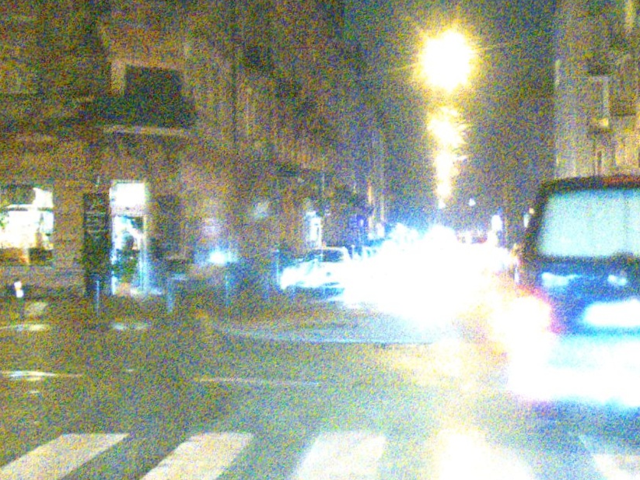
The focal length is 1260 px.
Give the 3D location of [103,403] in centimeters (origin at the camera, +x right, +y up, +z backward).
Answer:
(-195, -141, -1171)

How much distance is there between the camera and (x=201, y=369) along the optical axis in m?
14.7

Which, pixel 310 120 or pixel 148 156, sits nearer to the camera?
pixel 148 156

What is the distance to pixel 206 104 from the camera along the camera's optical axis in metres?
42.6

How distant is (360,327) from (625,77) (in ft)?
123

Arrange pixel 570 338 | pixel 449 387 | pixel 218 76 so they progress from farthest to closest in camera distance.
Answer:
pixel 218 76 > pixel 449 387 > pixel 570 338

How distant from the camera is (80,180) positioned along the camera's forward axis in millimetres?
35720

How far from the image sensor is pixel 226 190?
1813 inches

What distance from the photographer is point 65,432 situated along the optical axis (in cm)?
1000

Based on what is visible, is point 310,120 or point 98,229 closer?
point 98,229

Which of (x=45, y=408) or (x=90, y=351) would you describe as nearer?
(x=45, y=408)

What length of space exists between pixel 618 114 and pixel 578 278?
46417mm

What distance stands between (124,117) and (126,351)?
18.6 metres

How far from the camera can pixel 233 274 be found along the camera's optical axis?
45.1 metres

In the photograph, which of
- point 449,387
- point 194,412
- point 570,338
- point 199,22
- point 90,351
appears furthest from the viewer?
point 199,22

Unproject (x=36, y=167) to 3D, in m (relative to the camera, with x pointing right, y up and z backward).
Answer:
(-7.78, 1.90, -35.84)

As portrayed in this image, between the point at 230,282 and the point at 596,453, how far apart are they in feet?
122

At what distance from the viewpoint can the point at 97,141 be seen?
3560 centimetres

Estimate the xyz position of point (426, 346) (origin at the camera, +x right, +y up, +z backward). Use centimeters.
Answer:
(141, -135, -1668)

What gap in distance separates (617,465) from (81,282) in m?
28.6

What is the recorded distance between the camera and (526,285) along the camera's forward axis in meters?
9.49

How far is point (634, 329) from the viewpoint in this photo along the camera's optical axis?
9.09m

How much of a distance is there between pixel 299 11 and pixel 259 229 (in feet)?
62.2
